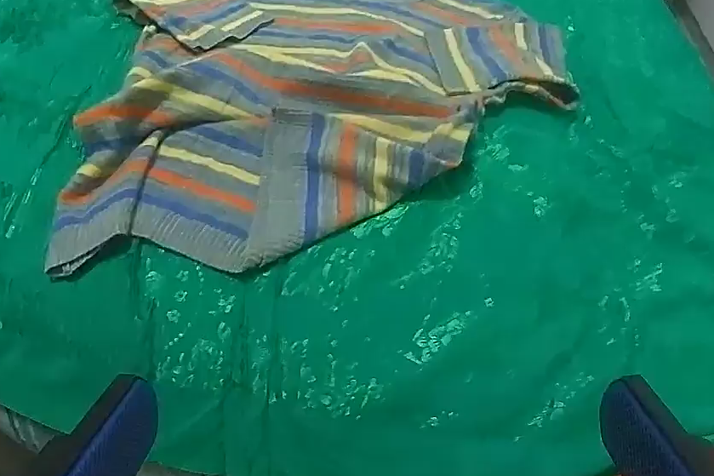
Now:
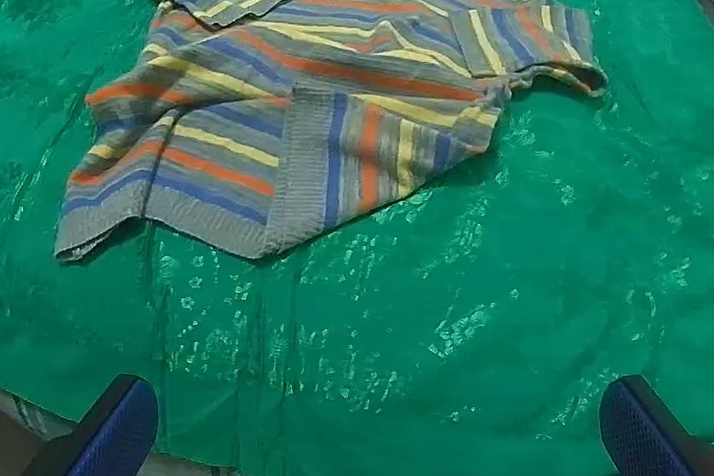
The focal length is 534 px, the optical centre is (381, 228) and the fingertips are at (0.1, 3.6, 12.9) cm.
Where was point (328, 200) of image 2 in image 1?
[308, 216]
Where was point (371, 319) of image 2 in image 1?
[350, 329]
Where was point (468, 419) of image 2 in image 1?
[447, 423]
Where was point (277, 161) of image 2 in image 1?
[258, 179]
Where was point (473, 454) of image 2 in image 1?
[453, 457]
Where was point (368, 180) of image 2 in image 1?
[345, 196]
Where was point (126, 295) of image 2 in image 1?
[115, 308]
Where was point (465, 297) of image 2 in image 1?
[441, 306]
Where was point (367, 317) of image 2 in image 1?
[346, 326]
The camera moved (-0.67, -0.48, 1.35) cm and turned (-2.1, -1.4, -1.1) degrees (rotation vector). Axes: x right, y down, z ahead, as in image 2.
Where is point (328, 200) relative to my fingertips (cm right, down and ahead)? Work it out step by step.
Same point in image 1: (308, 216)
Lens distortion: small
Without the rotation = (308, 216) rotated by (2.1, 1.4, 1.1) degrees = (322, 195)
Parallax in x = 322 − 328 = -6 px, too small to triangulate
Depth ≈ 36.2 cm
Right of the camera = (x − centre x) × depth / focal length = (328 − 381) × 36.2 / 534 = -3.6 cm
Down from the camera = (y − centre y) × depth / focal length = (200 − 228) × 36.2 / 534 = -1.9 cm
Offset = (right, down, depth) − fingertips = (-3.6, -1.9, 36.2) − (0.1, 3.6, 12.9) = (-3.7, -5.5, 23.3) cm
Would closing now pinch that exact spot? no
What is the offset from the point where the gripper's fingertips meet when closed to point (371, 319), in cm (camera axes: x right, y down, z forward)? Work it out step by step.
Same point in image 1: (350, 329)
Lens distortion: small
Without the rotation = (350, 329) rotated by (2.1, 1.4, 1.1) degrees = (361, 308)
Parallax in y = 308 − 319 = -11 px
Pixels from centre = 308 − 228 = 80 px
Depth = (focal length × move down − pixels from centre × move ahead) / parallax = (534 × (-0.48) − 80 × 1.35) / (-11) = (-256.32 − 108) / (-11) = -364.32 / (-11) = 33.1 cm
Right of the camera = (x − centre x) × depth / focal length = (371 − 381) × 33.1 / 534 = -0.6 cm
Down from the camera = (y − centre y) × depth / focal length = (319 − 228) × 33.1 / 534 = 5.6 cm
Offset = (right, down, depth) − fingertips = (-0.6, 5.6, 33.1) − (0.1, 3.6, 12.9) = (-0.7, 2.0, 20.2) cm
Would closing now pinch that exact spot? no
